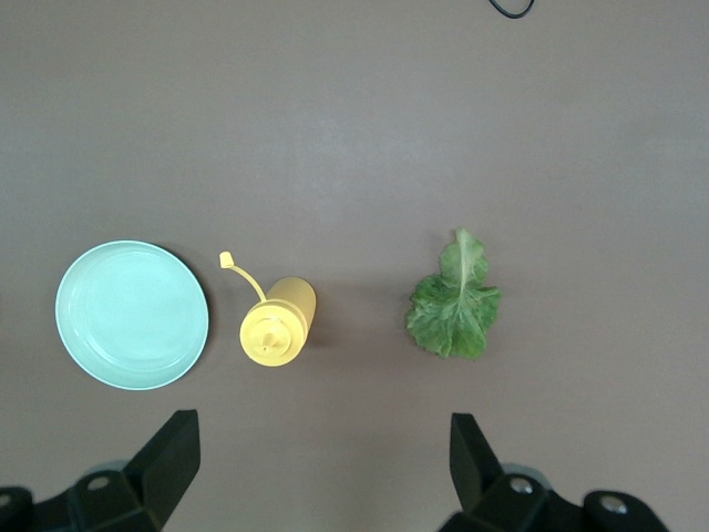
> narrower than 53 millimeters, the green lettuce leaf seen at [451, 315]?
No.
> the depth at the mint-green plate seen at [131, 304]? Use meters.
0.563 meters or so.
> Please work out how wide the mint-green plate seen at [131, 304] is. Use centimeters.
Approximately 19.5 centimeters.
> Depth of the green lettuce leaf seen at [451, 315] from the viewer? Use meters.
Approximately 0.555 meters.
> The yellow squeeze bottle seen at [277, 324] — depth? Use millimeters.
I'd estimate 395 millimeters.
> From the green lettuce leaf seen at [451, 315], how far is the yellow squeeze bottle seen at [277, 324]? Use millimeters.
Roughly 252 millimeters in a straight line.
